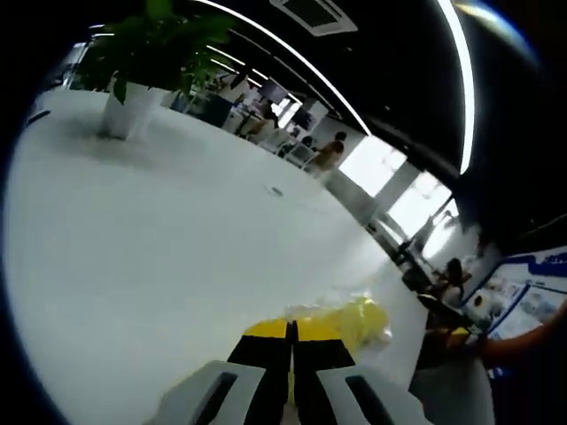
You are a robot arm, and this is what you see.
Query: 100 centimeters: is the surface at (236,162) farther than that from the camera?
Result: no
Query: What distance is the surface at (222,291) from the camera at? (Unit: cm) Roughly is fine. Number only.
Result: 19
Query: i need the depth for the surface at (220,256)
(Unit: cm) Roughly is fine. Number only.
Result: 23
